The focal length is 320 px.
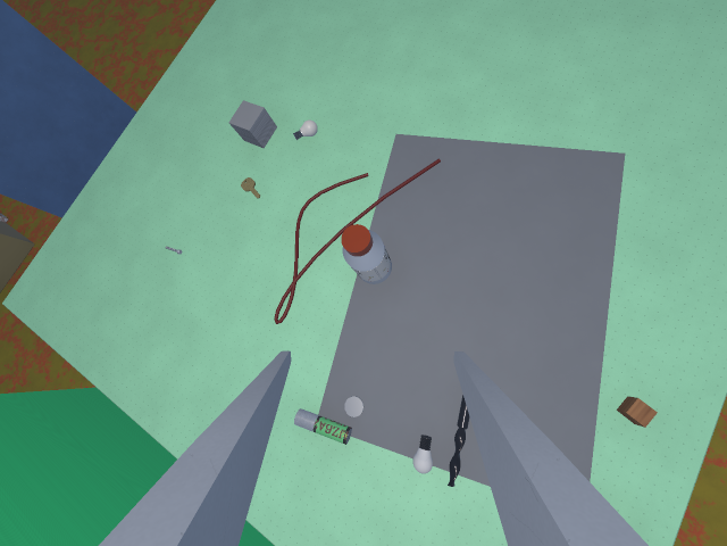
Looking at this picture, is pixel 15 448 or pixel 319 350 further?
pixel 15 448

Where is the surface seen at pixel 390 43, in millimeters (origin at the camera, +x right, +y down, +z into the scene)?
(42, -360, 511)

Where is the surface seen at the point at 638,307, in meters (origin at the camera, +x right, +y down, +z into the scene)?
(0.291, 0.037, 0.343)

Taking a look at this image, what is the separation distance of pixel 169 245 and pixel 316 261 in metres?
0.244

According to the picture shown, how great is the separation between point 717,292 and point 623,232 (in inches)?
3.98

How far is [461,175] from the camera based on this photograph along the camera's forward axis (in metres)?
0.426

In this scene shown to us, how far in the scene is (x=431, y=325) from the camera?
384 millimetres

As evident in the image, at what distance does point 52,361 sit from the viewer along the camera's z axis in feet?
4.092

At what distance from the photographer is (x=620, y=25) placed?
43.3 centimetres

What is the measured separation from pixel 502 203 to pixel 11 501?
0.768m

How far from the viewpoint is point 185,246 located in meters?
0.494

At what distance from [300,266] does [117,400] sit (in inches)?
12.39

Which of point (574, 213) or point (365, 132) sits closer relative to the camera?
point (574, 213)

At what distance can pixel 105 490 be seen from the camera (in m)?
0.533

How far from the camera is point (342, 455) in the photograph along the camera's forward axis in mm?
368

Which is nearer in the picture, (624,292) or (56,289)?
(624,292)

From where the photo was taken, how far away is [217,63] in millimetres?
587
